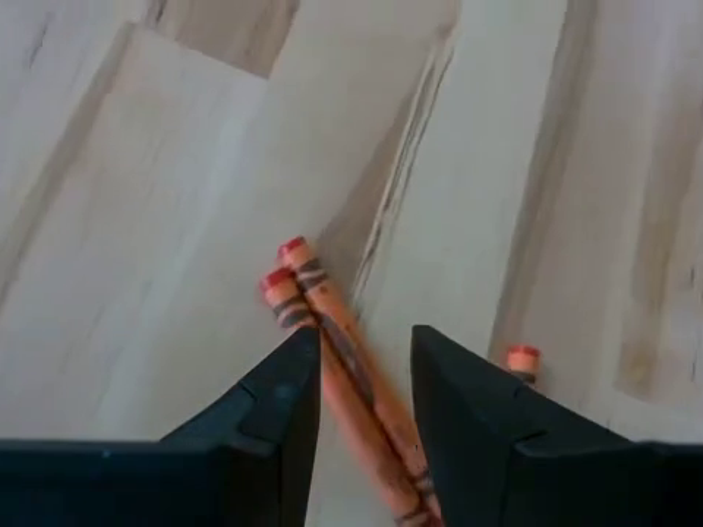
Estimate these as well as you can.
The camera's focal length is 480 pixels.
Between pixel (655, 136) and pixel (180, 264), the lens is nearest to pixel (180, 264).
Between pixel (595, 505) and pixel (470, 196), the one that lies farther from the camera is pixel (470, 196).
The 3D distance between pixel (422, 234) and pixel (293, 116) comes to 0.05 meters.
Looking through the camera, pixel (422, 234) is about 0.14 meters away.
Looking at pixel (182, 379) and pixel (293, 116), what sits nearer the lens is pixel (182, 379).
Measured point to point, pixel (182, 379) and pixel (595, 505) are 0.10 meters apart.
